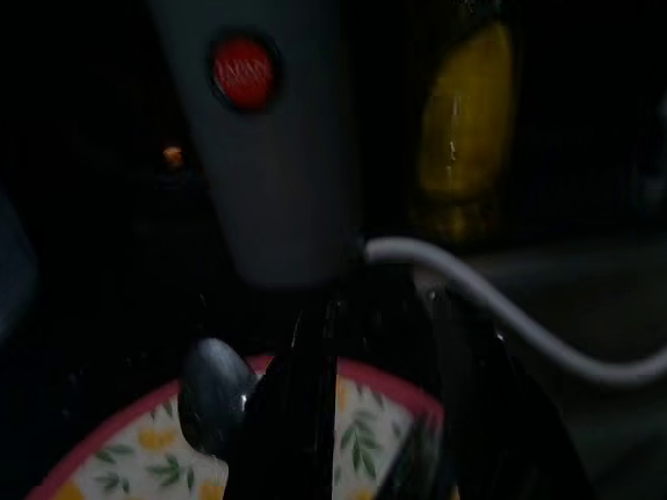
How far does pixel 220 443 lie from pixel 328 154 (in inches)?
6.94

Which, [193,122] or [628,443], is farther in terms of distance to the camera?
[628,443]

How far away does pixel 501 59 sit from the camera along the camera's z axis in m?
0.34

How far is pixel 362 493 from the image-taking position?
20.0 cm

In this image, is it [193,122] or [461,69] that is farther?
[461,69]

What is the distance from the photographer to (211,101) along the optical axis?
263 millimetres

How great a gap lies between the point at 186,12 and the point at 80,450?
0.729 feet

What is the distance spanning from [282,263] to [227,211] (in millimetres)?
51

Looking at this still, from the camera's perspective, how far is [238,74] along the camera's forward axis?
25.3 centimetres

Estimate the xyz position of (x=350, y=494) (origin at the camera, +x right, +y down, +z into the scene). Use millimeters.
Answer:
(7, 105, 200)

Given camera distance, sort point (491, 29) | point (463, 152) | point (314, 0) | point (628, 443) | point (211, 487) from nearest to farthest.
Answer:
point (211, 487) < point (314, 0) < point (491, 29) < point (463, 152) < point (628, 443)

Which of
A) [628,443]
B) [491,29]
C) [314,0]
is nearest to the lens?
[314,0]

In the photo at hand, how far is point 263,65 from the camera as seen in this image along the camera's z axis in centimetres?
25.1

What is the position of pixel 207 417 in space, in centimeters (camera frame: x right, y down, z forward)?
(-6.2, 8.1, 22.9)

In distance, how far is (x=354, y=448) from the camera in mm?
217

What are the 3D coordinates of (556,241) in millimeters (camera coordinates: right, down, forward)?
(188, -7, 389)

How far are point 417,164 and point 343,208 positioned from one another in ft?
0.32

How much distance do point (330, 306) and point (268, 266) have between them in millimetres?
232

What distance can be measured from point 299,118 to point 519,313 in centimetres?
22.7

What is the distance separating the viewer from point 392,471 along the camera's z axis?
205mm

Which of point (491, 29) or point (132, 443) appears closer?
point (132, 443)

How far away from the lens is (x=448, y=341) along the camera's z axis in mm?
95

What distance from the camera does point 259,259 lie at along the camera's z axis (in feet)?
1.07
